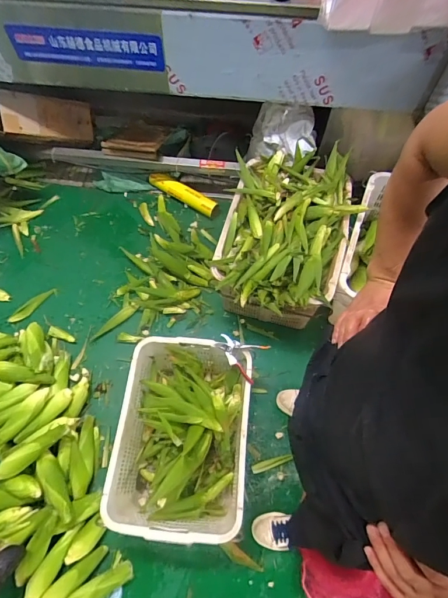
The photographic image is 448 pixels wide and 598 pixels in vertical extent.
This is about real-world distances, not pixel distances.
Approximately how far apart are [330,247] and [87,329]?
113.0 centimetres

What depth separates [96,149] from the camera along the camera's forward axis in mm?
1888

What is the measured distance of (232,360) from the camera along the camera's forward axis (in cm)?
127.8

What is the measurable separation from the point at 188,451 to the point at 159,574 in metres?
0.483

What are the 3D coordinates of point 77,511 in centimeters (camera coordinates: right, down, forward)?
(-51.3, 74.3, 125.2)

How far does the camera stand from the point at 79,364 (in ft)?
5.148

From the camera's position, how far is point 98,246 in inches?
73.16

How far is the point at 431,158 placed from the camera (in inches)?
18.68

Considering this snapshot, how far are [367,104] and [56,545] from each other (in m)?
1.973

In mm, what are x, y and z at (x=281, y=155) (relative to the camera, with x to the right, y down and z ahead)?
(247, -616, 1540)

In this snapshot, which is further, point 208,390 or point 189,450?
point 208,390

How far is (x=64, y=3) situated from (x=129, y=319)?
1236 mm

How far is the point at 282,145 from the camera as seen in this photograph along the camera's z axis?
163.4 cm

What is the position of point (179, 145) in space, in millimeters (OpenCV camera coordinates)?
(-242, -830, 1940)

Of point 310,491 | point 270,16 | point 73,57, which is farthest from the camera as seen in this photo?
point 73,57

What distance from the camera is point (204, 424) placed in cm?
122.6

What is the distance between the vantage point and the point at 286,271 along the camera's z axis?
1355mm

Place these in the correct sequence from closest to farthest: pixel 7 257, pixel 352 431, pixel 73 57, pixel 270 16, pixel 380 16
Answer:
pixel 352 431 < pixel 380 16 < pixel 270 16 < pixel 73 57 < pixel 7 257

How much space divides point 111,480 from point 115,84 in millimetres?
1531

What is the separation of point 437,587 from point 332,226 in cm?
122.4

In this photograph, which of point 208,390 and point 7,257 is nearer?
point 208,390

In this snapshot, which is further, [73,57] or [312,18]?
[73,57]

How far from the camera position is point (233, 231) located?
56.61 inches
